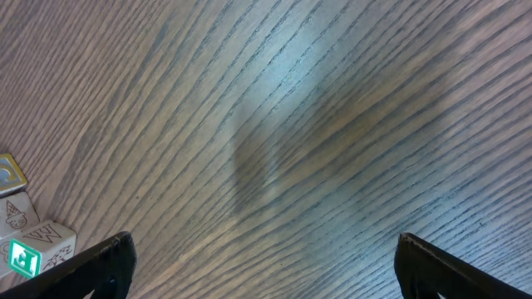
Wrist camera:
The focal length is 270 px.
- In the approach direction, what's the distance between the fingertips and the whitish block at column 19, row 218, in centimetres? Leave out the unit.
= 10.8
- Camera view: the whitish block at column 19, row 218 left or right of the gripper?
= left
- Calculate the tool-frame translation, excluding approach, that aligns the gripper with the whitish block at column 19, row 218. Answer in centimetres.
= 20.8 left, 7.7 down
